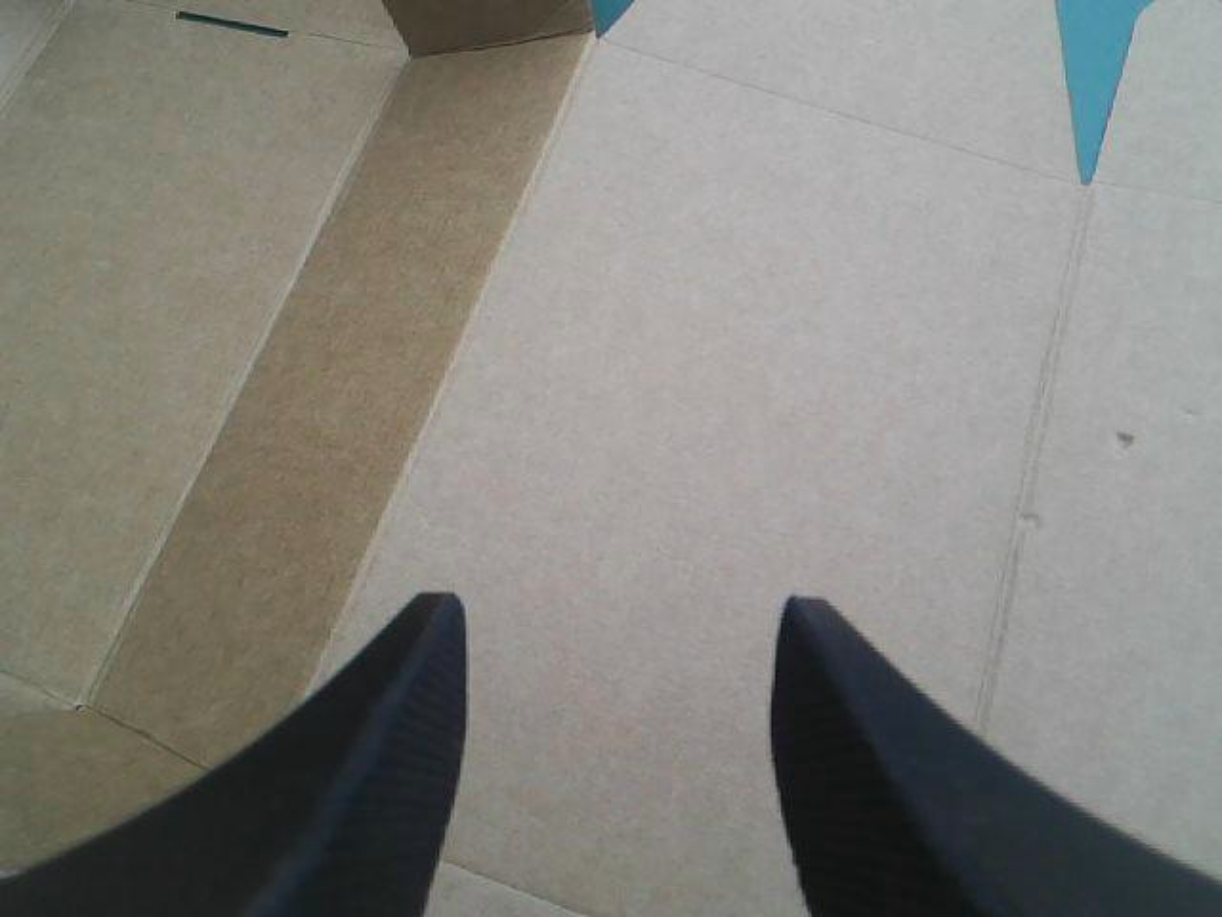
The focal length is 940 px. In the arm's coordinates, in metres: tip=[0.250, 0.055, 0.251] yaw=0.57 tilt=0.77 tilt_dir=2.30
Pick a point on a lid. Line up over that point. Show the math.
Lid: pixel (804, 344)
Spot straight below the gripper: (689, 746)
Error right in the picture ≈ 0.040 m
Error up in the picture ≈ 0.130 m
Picture right, in the arm's axes = (cos(yaw), sin(yaw)) = (cos(0.57), sin(0.57)) = (0.842, 0.540)
Picture up, in the arm's axes = (-sin(yaw), cos(yaw)) = (-0.540, 0.842)
Move = error right · picture right + error up · picture up = 0.040 · (0.842, 0.540) + 0.130 · (-0.540, 0.842) = (-0.037, 0.131) m
Goal = tip + move = (0.250, 0.055) + (-0.037, 0.131) = (0.213, 0.186) m
Length of the move = √((-0.037)² + 0.131²) = 0.136 m
Lined up already (within 0.02 m)? 0.136 ≥ 0.02, so no
